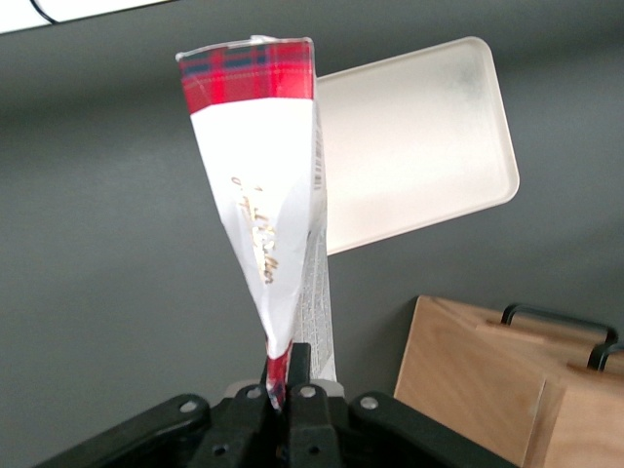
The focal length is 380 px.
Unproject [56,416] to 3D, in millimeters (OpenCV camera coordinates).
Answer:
(-416, 285, 604)

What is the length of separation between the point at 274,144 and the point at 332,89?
50.8cm

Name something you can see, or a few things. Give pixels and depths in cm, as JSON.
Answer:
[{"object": "box", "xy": [258, 195], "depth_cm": 11.7}, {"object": "tray", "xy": [414, 147], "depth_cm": 59.9}]

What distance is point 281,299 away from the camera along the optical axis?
0.12 m

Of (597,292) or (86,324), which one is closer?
(86,324)

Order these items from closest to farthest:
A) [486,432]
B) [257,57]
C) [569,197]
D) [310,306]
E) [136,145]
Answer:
[257,57], [310,306], [486,432], [136,145], [569,197]

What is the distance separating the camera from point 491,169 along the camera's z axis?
0.61 m

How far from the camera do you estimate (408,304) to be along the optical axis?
0.63m

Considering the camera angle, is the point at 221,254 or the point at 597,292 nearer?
the point at 221,254

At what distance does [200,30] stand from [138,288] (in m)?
0.40

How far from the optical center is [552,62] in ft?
1.98

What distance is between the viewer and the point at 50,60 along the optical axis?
546mm

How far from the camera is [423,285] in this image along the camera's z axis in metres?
0.63

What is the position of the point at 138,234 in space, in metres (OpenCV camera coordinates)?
(-0.272, -0.007, 0.582)

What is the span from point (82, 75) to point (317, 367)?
59.2 centimetres

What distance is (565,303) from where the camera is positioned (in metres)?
0.65

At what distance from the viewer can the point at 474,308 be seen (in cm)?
61.2

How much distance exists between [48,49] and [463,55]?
2.037 ft
